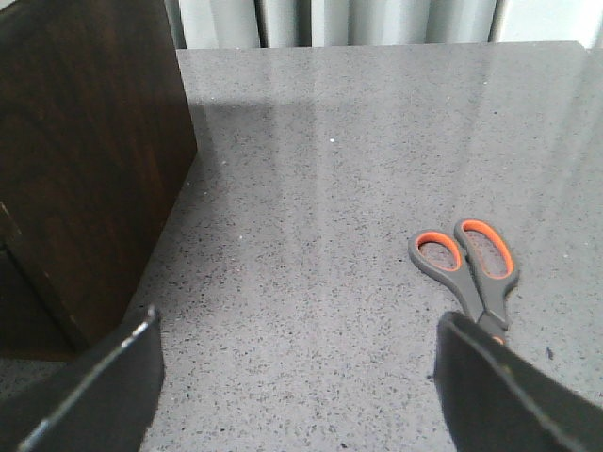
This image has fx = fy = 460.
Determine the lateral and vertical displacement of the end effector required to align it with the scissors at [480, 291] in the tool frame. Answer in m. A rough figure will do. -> 0.13 to the right; 0.10 down
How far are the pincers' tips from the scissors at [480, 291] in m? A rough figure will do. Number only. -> 0.25
